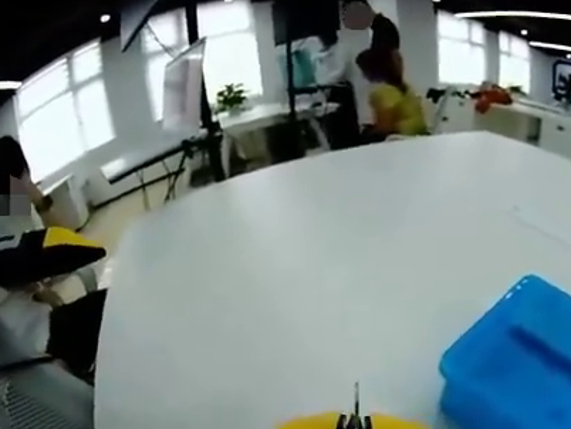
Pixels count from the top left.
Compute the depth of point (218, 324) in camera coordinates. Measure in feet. 0.9 ft
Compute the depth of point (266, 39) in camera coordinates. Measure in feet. 12.7 ft
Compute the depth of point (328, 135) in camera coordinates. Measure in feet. 7.7 ft
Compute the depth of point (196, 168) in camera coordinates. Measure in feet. 7.6 ft
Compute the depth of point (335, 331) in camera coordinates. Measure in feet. 0.8 ft
